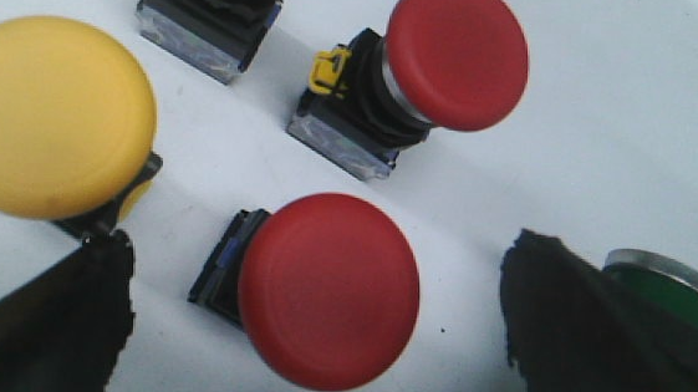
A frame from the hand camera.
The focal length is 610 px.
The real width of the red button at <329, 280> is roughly 3.7cm.
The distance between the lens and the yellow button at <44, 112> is 11.2cm.
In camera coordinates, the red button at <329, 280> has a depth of 12.1cm.
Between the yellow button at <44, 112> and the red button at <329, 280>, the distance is 6.2cm.
